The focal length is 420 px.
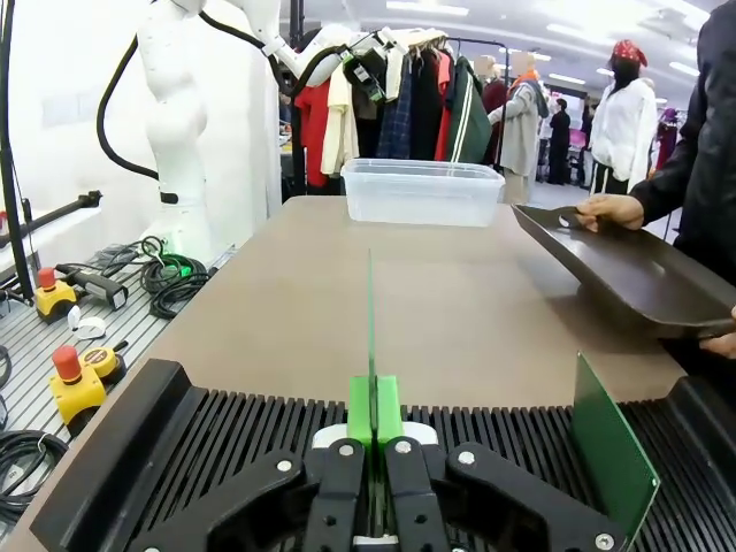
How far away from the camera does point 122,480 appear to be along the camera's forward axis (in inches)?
7.95

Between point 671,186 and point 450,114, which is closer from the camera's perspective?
point 671,186

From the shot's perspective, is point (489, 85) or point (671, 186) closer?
point (671, 186)

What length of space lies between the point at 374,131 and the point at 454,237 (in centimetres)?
135.7

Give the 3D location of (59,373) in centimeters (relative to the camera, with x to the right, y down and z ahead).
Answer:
(-39.6, 11.2, 42.0)

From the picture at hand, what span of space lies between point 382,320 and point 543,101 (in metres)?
3.163

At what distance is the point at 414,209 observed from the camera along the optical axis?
795 millimetres

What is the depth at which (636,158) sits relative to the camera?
72.19 inches

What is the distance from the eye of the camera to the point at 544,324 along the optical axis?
450mm

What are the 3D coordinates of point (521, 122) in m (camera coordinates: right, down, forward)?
(1.187, -1.268, 2.912)

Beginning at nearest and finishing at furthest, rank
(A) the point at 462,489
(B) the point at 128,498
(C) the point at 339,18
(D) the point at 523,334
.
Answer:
(A) the point at 462,489 < (B) the point at 128,498 < (D) the point at 523,334 < (C) the point at 339,18

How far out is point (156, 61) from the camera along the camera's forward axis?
727mm

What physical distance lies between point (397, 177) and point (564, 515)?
72.2cm

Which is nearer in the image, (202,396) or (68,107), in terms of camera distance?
(202,396)

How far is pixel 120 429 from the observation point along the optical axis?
0.228 meters

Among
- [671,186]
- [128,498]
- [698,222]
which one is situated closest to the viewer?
[128,498]

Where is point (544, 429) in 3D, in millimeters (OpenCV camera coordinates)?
(131, 107, 279)

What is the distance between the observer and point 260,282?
54.1cm

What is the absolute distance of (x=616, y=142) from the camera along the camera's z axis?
1936mm

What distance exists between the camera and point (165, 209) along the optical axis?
865 mm

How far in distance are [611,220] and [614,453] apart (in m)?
0.555

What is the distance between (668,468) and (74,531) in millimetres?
386

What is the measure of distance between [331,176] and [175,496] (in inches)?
77.48
